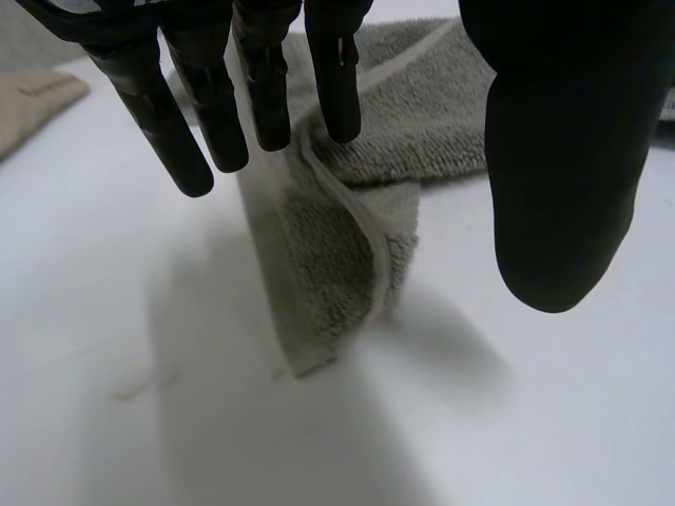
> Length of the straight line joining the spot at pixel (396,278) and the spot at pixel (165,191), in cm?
~16.5 cm
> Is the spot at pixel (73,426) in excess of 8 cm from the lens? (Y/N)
Y
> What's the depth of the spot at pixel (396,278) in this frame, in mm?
Depth: 164 mm.
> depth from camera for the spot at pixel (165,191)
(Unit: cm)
Depth: 25.4 cm.
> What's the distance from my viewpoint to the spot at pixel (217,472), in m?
It's roughly 0.127 m from the lens.
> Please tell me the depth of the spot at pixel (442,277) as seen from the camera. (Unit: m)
It's about 0.167 m away.
